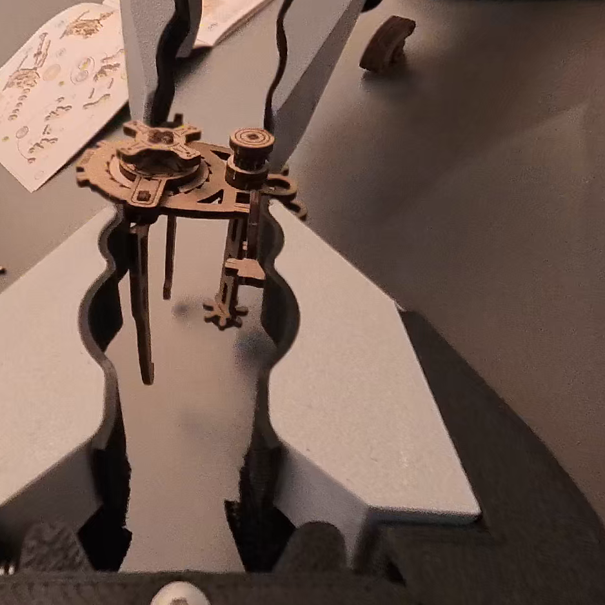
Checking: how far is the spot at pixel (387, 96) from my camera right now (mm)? 271 millimetres, roughly.
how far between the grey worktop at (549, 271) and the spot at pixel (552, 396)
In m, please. I get 0.047 metres.
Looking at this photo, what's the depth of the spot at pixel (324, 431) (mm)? That's 76 millimetres.
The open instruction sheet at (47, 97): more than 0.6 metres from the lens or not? no
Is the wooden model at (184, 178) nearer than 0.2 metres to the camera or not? yes
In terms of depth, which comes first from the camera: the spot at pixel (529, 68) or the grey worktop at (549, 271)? The grey worktop at (549, 271), it seems.
